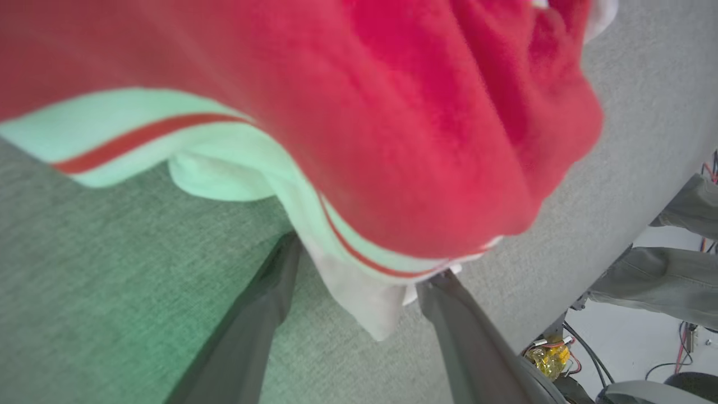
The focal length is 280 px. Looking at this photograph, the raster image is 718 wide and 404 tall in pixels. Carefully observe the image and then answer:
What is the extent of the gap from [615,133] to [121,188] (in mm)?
208

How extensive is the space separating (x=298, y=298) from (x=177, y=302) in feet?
0.125

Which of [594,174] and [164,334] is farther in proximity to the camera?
[594,174]

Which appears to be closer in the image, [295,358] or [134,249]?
[134,249]

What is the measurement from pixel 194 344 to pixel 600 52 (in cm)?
20.3

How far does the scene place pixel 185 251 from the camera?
0.081m

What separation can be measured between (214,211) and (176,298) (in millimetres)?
30

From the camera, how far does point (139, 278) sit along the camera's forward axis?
0.258 ft

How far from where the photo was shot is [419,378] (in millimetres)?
130

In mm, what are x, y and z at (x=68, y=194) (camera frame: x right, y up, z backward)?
(-77, 0, -69)

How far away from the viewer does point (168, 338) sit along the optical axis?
85 mm

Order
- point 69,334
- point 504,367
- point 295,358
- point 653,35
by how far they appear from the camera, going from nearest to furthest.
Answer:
1. point 504,367
2. point 69,334
3. point 295,358
4. point 653,35

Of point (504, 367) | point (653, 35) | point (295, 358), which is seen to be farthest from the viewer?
point (653, 35)

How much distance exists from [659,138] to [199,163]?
22.7 cm

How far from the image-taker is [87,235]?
0.238 ft

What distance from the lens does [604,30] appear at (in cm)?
11.8

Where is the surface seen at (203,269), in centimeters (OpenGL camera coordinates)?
(-4.8, -2.3, -8.4)

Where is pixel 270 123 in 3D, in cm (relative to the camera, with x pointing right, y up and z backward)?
(-2.2, 1.7, -6.7)

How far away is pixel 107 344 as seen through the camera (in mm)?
80

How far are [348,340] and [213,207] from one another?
7.5 centimetres

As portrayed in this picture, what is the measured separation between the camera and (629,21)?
0.120 m

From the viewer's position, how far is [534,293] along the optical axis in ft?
0.491
